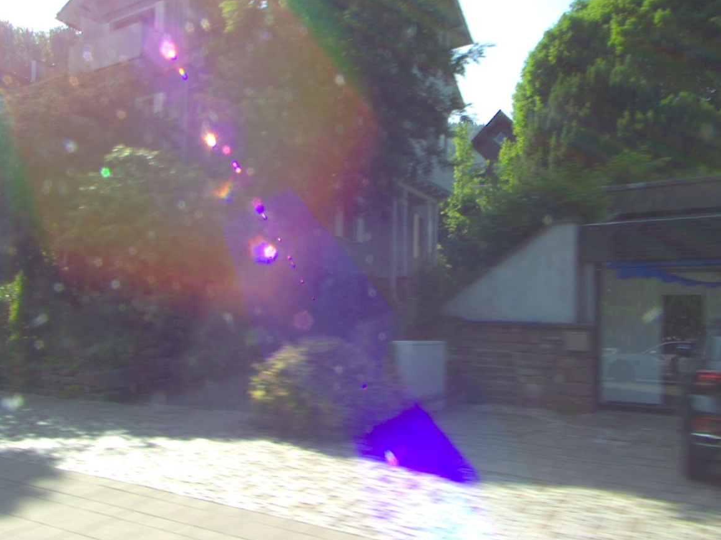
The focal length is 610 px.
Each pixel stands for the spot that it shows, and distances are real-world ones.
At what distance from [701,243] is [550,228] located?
2268 mm

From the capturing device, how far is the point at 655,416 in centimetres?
1025

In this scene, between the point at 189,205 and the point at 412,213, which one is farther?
the point at 412,213

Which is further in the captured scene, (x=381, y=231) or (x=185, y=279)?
(x=381, y=231)

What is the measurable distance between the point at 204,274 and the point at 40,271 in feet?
16.8

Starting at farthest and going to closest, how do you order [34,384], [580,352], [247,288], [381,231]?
[381,231], [247,288], [34,384], [580,352]

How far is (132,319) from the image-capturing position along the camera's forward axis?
11.4 metres

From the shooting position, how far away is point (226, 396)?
33.0 ft

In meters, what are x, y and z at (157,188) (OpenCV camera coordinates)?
(-4.02, -1.55, 11.96)

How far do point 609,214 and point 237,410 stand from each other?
911 centimetres

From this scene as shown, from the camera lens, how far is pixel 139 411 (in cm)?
897

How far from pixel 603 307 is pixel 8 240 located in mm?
13373

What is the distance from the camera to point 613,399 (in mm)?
11808

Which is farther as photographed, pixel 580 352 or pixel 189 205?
pixel 189 205

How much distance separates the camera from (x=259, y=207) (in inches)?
560

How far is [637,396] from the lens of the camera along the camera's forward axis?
457 inches

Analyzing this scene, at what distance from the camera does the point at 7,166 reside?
14.7 m

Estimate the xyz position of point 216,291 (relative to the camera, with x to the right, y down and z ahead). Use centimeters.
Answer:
(-284, 40, 1181)

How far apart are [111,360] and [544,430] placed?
24.1 ft

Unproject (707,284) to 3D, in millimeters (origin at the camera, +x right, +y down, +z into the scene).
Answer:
(6103, 260, 11271)

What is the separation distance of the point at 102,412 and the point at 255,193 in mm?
6733

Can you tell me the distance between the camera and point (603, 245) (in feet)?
35.0

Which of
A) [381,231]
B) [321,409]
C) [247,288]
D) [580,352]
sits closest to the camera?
[321,409]
